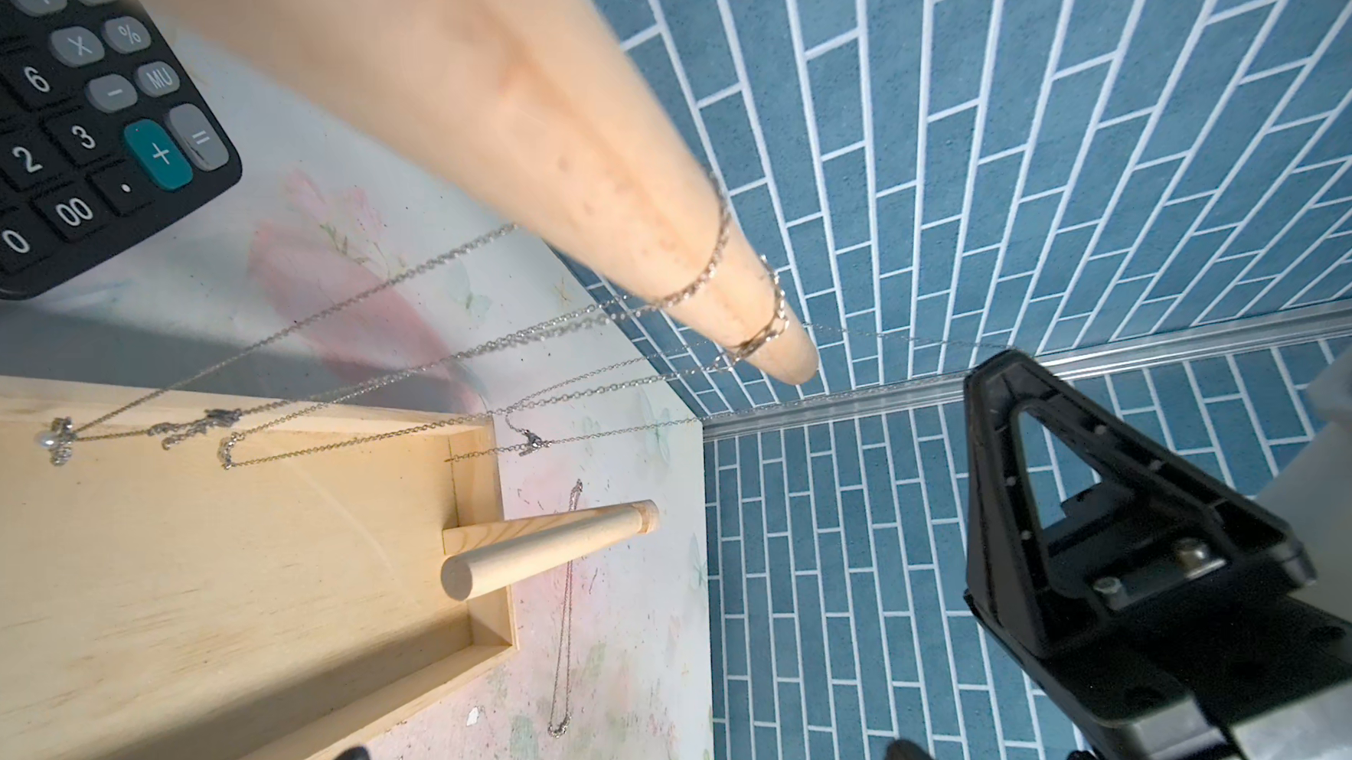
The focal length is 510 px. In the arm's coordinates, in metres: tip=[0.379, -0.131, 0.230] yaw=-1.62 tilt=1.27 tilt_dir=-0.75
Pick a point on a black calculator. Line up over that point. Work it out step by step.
Black calculator: at (70, 146)
Going straight down, the gripper lands at: (82, 709)
Gap right in the image ≈ -0.058 m
Gap up in the image ≈ 0.180 m
Image right, in the arm's axes = (cos(yaw), sin(yaw)) = (cos(-1.62), sin(-1.62)) = (-0.049, -0.999)
Image up, in the arm's axes = (-sin(yaw), cos(yaw)) = (0.999, -0.049)
Move = gap right · image right + gap up · image up = -0.058 · (-0.049, -0.999) + 0.180 · (0.999, -0.049) = (0.183, 0.049) m
New position = tip + move = (0.379, -0.131) + (0.183, 0.049) = (0.562, -0.082) m
Distance to move = √(0.183² + 0.049²) = 0.189 m
Lined up to begin with (within 0.02 m)? 0.189 ≥ 0.02, so no
